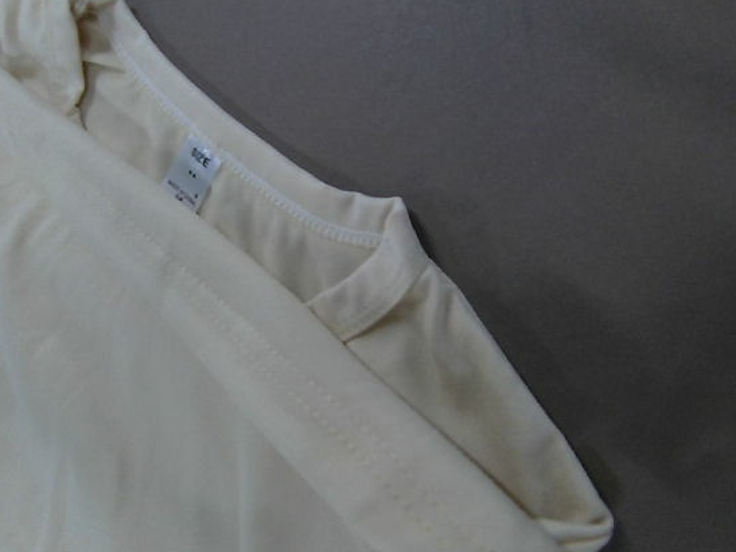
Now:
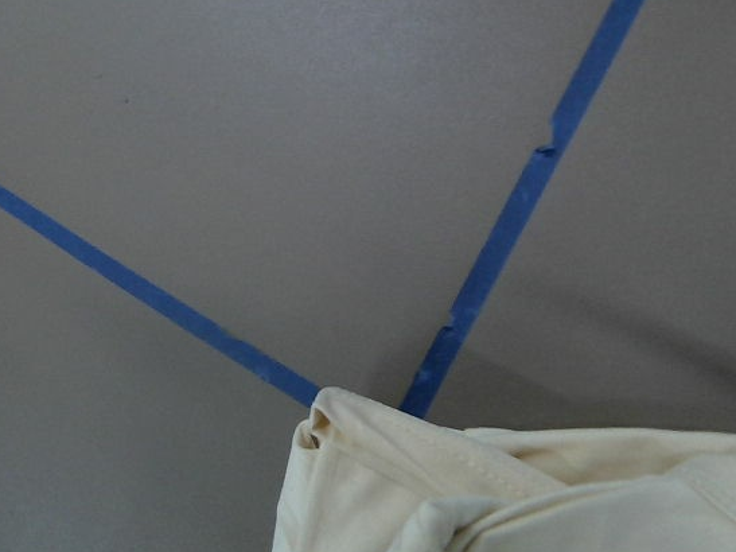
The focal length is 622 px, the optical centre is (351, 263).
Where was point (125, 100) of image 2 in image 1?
out of view
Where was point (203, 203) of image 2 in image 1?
out of view
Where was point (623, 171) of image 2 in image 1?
out of view
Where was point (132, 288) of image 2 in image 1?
out of view
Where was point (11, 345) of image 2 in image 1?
out of view
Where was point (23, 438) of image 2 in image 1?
out of view
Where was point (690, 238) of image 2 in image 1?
out of view
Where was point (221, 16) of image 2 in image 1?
out of view
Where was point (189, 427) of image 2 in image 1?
out of view
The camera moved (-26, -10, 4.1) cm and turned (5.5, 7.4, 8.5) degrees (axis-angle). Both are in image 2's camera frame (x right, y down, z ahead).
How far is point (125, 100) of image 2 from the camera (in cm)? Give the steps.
Same point in image 1: out of view, so can't triangulate
Depth: about 29.6 cm
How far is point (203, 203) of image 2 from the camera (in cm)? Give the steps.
Same point in image 1: out of view, so can't triangulate
Depth: about 27.7 cm
